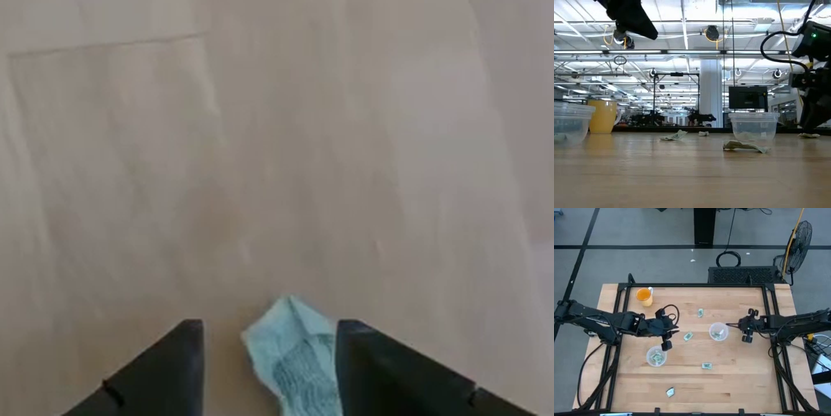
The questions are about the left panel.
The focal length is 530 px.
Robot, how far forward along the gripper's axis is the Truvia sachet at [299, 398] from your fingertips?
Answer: 15 millimetres
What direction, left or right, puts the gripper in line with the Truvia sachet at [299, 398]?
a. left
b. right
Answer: b
